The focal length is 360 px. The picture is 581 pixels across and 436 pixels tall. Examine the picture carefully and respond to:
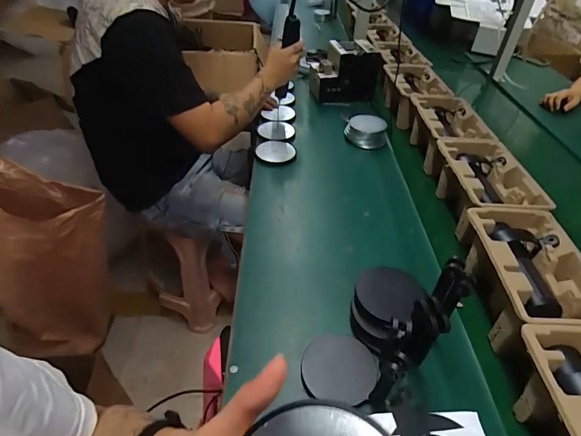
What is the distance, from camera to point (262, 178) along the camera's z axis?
822 mm

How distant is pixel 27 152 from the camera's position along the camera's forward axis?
4.038 feet

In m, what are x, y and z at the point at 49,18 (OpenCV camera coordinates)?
(-0.793, -0.657, 1.230)

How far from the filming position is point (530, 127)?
1.57 m

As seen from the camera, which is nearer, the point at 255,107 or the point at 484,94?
the point at 255,107

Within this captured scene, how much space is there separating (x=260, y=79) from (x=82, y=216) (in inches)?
20.71

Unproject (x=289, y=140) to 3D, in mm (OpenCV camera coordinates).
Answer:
(0, -195, 914)

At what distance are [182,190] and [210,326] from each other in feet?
1.81

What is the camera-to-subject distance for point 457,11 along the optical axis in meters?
1.62

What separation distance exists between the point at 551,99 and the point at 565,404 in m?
1.08

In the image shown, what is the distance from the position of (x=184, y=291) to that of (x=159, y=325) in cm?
18.1

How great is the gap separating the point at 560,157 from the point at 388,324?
4.090 feet

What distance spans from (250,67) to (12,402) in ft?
3.81

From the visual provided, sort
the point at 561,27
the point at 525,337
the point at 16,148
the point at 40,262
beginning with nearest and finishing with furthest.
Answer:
the point at 525,337 → the point at 40,262 → the point at 16,148 → the point at 561,27

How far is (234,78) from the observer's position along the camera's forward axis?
124.3cm

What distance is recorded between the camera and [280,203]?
0.76 meters

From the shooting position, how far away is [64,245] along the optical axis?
2.812ft

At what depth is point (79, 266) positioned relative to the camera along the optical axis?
35.50 inches

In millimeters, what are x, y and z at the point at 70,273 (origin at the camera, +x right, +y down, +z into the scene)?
(-530, 134, 905)

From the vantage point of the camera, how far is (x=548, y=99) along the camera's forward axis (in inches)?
44.08

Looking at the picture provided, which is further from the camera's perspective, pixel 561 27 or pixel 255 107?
pixel 561 27

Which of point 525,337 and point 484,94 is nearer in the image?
point 525,337

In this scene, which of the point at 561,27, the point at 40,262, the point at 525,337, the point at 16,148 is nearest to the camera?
the point at 525,337
